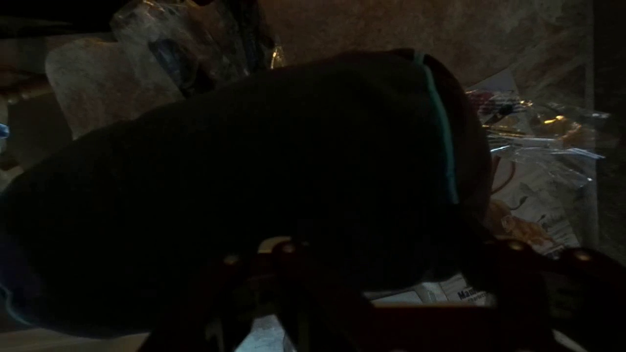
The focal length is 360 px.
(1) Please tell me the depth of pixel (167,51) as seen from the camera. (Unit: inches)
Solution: roughly 11.6 inches
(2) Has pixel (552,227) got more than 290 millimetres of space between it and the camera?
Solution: yes
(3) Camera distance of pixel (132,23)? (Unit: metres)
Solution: roughly 0.294 metres
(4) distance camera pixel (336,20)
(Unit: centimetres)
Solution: roughly 33.5 centimetres
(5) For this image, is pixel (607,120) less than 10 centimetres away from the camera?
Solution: no
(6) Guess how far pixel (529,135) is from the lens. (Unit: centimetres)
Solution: roughly 34.9 centimetres
